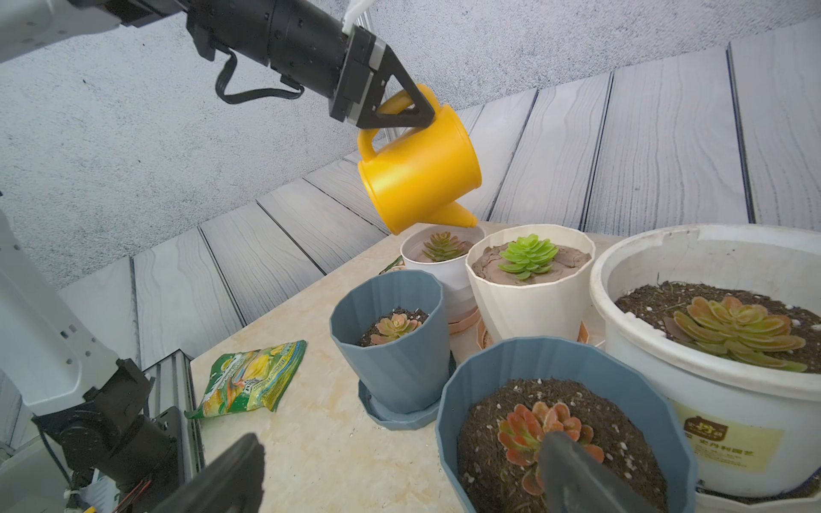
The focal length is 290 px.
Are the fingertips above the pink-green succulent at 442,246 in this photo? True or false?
False.
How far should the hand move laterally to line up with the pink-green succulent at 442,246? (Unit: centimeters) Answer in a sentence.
Lining my fingers up with the pink-green succulent at 442,246 takes a sideways move of 5.2 cm to the right.
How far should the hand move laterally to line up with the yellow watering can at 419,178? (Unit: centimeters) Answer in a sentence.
Lining my fingers up with the yellow watering can at 419,178 takes a sideways move of 1.3 cm to the right.
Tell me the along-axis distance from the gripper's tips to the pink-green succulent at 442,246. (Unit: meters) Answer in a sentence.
The approach depth from the fingertips to the pink-green succulent at 442,246 is about 0.333 m.
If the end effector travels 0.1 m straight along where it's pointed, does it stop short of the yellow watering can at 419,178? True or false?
true
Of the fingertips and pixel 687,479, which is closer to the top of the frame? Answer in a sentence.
The fingertips are nearer the top of the frame than pixel 687,479.
